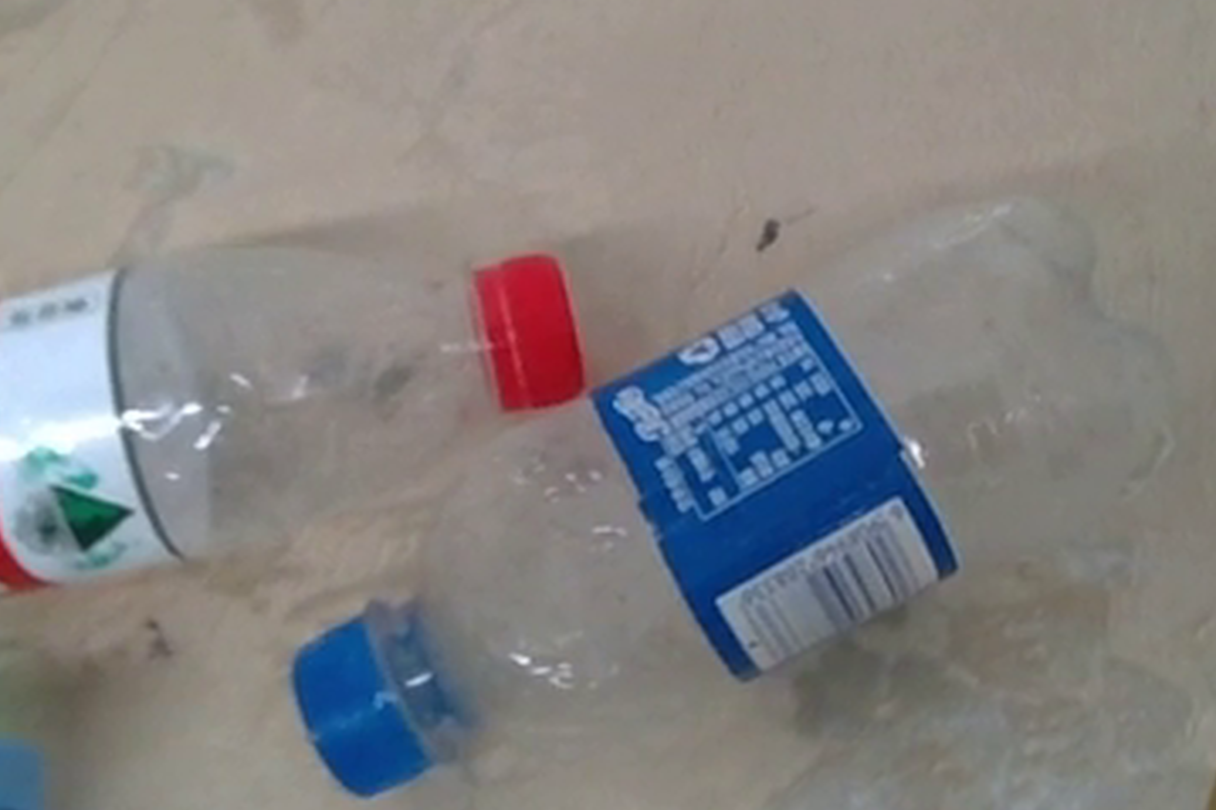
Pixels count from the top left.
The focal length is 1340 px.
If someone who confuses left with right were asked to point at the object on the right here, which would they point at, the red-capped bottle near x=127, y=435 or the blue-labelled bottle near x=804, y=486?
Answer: The red-capped bottle
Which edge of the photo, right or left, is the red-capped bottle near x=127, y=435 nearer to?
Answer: Left
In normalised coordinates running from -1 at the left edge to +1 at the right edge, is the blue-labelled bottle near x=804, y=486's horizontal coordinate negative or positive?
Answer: Positive
